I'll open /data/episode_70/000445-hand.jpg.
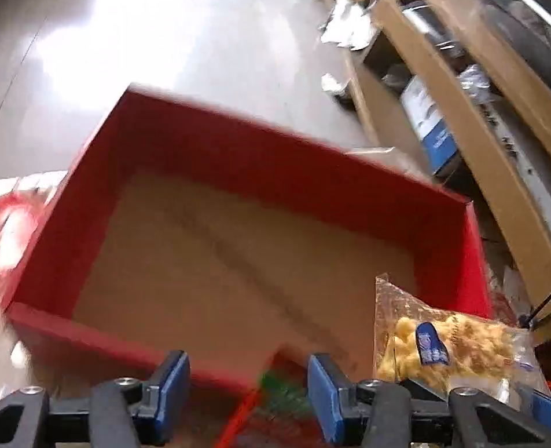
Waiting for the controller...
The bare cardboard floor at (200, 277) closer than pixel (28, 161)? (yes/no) Yes
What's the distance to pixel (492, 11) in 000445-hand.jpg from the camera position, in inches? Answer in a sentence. The range from the camera to pixel (492, 11) in 000445-hand.jpg is 28.0 in.
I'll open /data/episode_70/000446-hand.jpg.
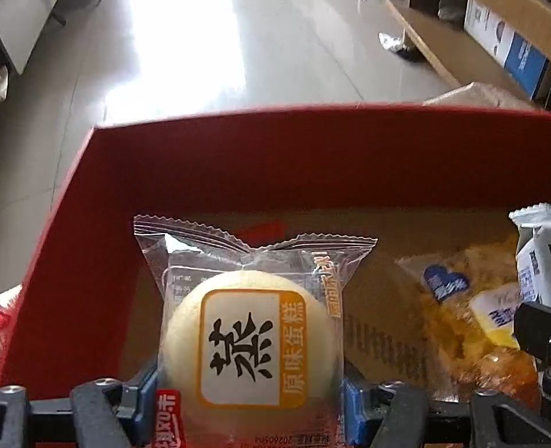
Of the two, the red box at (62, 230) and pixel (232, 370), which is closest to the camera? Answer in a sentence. Looking at the red box at (62, 230) and pixel (232, 370), what sits nearer the lens is pixel (232, 370).
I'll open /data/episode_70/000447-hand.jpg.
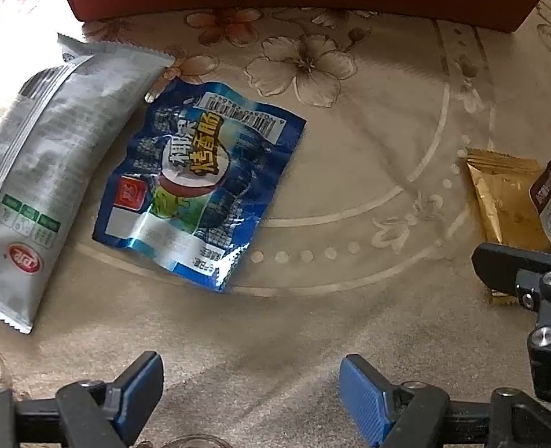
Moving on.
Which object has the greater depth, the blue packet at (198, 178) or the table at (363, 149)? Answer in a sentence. Between the blue packet at (198, 178) and the table at (363, 149), the more distant from the lens is the table.
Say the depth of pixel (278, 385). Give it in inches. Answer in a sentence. Relative to the camera, pixel (278, 385) sits at a depth of 6.4 in.
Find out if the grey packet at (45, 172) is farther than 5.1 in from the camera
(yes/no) Yes
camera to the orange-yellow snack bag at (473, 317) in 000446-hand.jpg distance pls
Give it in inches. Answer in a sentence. The orange-yellow snack bag at (473, 317) in 000446-hand.jpg lies at roughly 6.3 in from the camera.
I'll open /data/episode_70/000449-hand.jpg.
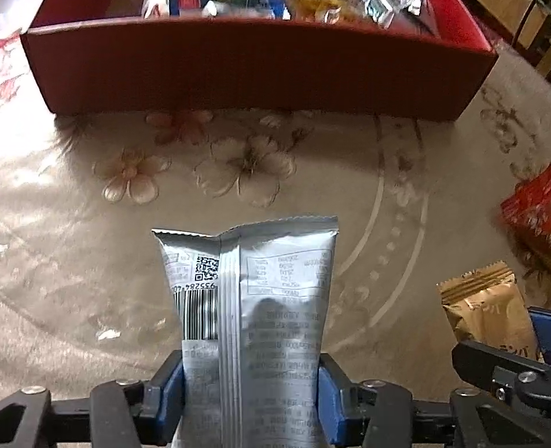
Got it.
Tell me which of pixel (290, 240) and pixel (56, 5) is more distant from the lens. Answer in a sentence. Of pixel (290, 240) and pixel (56, 5), the more remote from the camera is pixel (56, 5).
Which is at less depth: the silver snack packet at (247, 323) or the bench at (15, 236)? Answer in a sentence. Out of the silver snack packet at (247, 323) and the bench at (15, 236), closest to the camera is the silver snack packet.
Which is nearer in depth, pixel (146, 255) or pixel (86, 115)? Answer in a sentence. Between pixel (146, 255) and pixel (86, 115), the one more in the foreground is pixel (146, 255).
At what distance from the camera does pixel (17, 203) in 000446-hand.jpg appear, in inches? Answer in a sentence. The camera is separated from pixel (17, 203) in 000446-hand.jpg by 27.2 in.
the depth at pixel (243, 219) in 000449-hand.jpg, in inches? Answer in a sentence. The depth of pixel (243, 219) in 000449-hand.jpg is 9.1 in.
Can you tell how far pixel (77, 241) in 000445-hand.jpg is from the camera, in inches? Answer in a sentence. By my estimate, pixel (77, 241) in 000445-hand.jpg is 9.6 in from the camera.
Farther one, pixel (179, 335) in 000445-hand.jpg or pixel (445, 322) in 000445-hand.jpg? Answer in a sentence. As for pixel (179, 335) in 000445-hand.jpg and pixel (445, 322) in 000445-hand.jpg, the farther away is pixel (179, 335) in 000445-hand.jpg.
